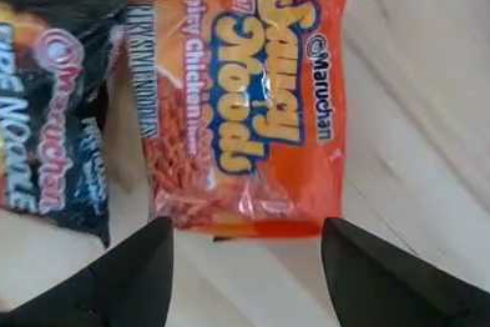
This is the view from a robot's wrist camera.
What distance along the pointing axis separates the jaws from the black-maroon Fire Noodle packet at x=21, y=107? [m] 0.112 m
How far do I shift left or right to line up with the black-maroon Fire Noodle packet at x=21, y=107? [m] 0.111 m to the left
